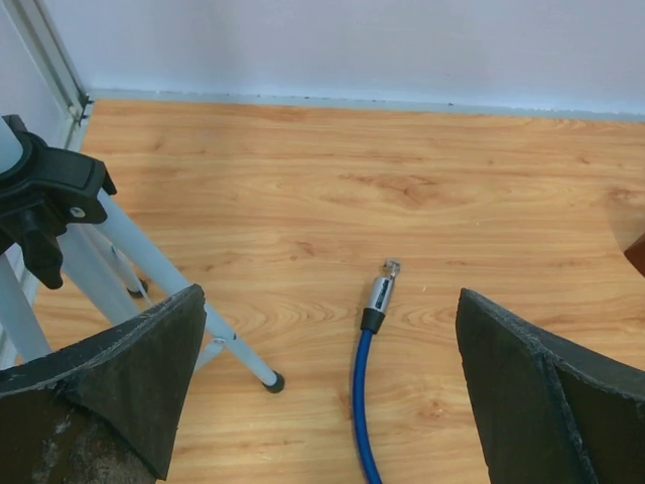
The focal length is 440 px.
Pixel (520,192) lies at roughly 59.4cm from the camera.
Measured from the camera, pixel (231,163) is 57.7cm away.
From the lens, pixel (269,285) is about 49.1cm away.
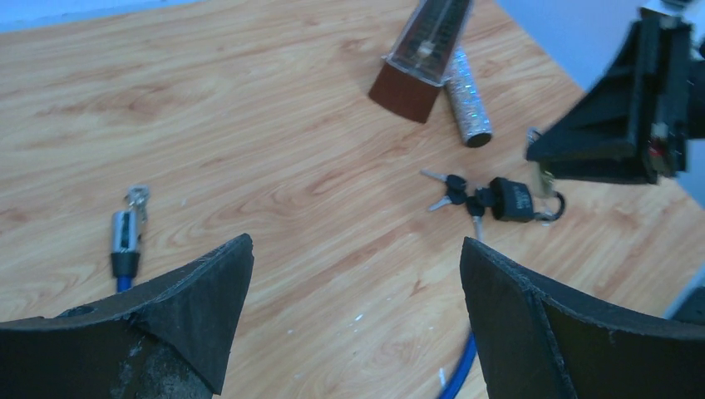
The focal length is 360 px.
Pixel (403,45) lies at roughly 44.3cm from the camera.
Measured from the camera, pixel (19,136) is 36.7cm away.
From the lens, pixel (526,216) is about 45.3cm away.
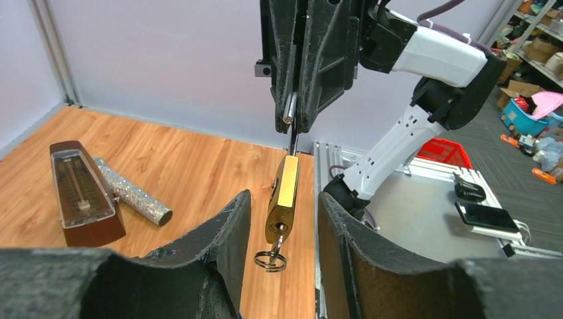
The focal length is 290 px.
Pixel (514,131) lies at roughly 316.0cm from the camera.
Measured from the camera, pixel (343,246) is 8.0cm away.
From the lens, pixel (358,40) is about 20.4cm away.
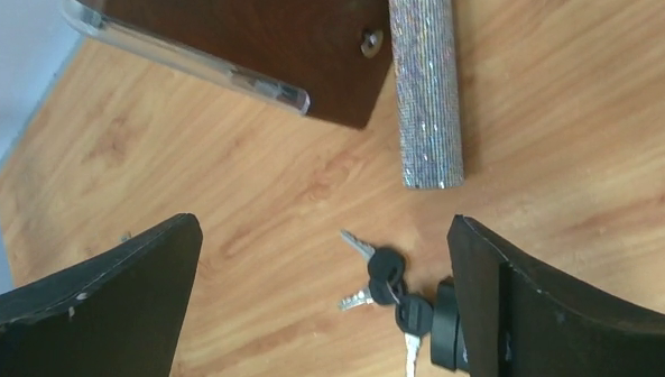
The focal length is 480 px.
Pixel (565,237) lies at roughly 28.0cm from the camera.
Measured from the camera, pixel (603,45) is 25.9cm away.
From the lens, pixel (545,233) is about 28.7cm away.
